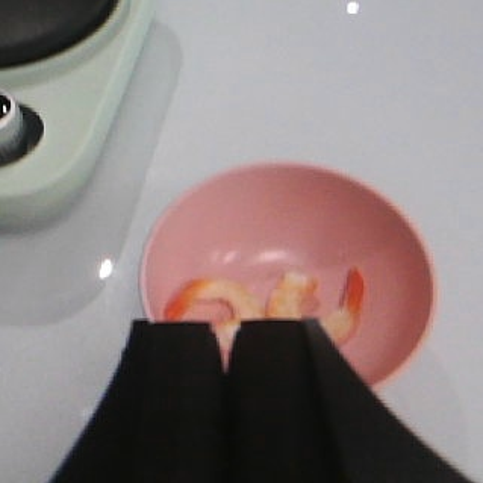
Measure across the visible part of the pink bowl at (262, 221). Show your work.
True span ~ 13.3 cm
Edge pixels: (159, 221), (432, 301)
Apparent span = sqrt((432 - 159)**2 + (301 - 221)**2) = 284 px
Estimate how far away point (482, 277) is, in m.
0.407
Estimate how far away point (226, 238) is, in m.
0.392
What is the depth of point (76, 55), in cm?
44.3
